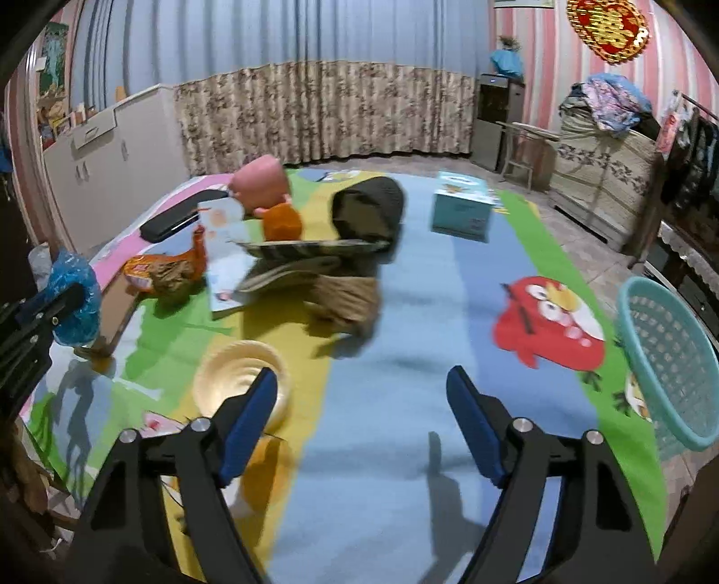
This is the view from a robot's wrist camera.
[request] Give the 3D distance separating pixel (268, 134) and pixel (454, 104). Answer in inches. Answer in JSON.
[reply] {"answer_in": 72}
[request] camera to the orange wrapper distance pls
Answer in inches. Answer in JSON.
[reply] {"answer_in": 9}
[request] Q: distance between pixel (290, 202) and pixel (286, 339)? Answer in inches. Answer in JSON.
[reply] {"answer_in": 9}
